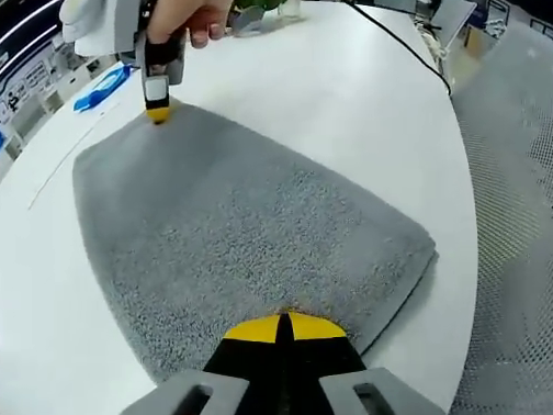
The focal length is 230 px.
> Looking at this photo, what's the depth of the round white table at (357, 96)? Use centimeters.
About 25.2 cm.
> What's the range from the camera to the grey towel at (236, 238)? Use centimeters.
About 14.5 cm from the camera.
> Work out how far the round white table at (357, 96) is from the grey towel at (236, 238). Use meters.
About 0.227 m, straight-line.
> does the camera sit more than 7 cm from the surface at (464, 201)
yep
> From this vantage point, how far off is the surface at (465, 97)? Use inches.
It's about 9.2 in away.
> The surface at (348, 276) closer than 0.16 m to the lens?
yep
